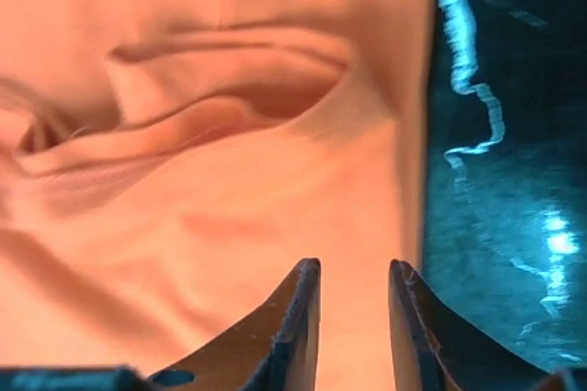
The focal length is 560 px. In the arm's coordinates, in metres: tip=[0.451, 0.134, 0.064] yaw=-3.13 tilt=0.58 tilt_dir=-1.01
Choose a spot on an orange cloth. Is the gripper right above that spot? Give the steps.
Orange cloth: at (163, 47)
Spot straight below the gripper: (392, 214)
Offset right in the picture ≈ -0.073 m
Offset up in the picture ≈ 0.052 m
Picture right, in the arm's axes = (cos(yaw), sin(yaw)) = (cos(-3.13), sin(-3.13)) = (-1.000, -0.012)
Picture up, in the arm's axes = (-sin(yaw), cos(yaw)) = (0.012, -1.000)
Move = offset right × picture right + offset up × picture up = -0.073 × (-1.000, -0.012) + 0.052 × (0.012, -1.000) = (0.074, -0.051) m
Goal = tip + move = (0.451, 0.134) + (0.074, -0.051) = (0.525, 0.083) m
Distance to move = √(0.074² + (-0.051)²) = 0.090 m
Lined up (within 0.02 m)? 0.090 ≥ 0.02, so no
